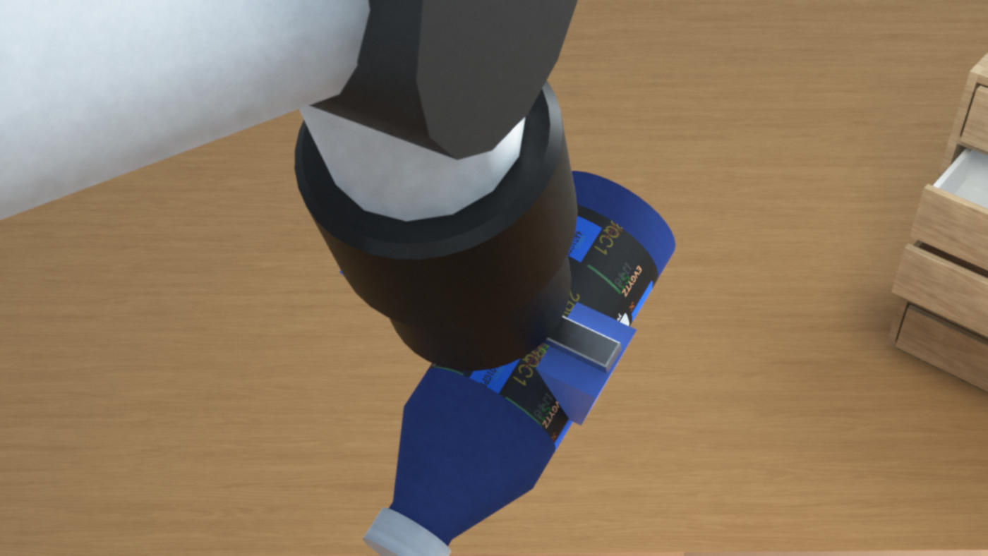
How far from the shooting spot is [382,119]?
254mm

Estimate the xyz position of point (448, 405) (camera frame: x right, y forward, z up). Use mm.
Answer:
(-16, 445, -46)

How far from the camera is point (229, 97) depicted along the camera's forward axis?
0.695 ft

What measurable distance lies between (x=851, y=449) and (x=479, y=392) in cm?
158.2

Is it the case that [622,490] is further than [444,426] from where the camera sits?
Yes

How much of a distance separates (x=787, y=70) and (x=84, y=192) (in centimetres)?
148.9

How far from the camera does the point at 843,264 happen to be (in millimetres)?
2223

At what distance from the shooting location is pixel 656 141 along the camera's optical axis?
249.5 cm

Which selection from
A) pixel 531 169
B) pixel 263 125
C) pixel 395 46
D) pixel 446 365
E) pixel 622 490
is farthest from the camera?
pixel 263 125

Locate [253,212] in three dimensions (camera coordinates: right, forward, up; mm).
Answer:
(-454, 2332, 125)

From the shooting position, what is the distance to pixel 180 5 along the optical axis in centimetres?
19.4

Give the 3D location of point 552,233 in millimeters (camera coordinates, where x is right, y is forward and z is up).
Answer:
(16, 342, 12)

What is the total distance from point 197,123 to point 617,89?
2470 mm

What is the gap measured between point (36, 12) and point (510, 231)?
0.550 ft

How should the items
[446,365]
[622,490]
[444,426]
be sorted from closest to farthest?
1. [446,365]
2. [444,426]
3. [622,490]

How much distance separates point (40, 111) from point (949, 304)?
5.795ft

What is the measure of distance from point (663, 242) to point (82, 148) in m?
0.32

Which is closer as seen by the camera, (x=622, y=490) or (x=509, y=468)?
(x=509, y=468)

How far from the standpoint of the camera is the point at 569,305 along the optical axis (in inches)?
18.09

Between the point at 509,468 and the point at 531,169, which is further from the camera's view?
the point at 509,468

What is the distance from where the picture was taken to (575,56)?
2.73 metres

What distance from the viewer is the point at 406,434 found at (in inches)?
17.91

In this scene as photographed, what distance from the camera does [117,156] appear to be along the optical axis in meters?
0.20
